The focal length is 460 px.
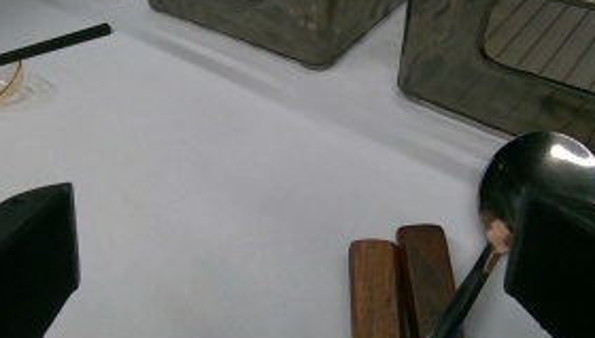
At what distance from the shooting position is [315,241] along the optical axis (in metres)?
0.17

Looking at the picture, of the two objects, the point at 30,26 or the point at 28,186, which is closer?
the point at 28,186

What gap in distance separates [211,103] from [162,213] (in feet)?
0.23

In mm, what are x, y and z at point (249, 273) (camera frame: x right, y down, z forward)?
(-17, 37, 166)

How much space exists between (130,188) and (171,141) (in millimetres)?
31

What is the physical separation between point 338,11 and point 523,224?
0.16m

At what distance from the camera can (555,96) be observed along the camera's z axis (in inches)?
6.97

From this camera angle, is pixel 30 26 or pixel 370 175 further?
pixel 30 26

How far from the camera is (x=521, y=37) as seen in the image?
0.807 feet

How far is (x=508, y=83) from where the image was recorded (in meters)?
0.18

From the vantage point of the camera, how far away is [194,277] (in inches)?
6.51

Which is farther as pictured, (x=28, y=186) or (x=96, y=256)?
(x=28, y=186)

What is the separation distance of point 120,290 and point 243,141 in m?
0.09

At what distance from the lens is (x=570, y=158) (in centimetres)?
17.5

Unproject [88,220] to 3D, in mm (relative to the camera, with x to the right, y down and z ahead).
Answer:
(-89, 22, 187)

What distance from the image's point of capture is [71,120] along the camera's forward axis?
0.764 feet

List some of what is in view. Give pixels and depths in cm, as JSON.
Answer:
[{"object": "metal spoon", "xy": [540, 171], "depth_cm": 17.3}]

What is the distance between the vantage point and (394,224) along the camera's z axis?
17.6 centimetres
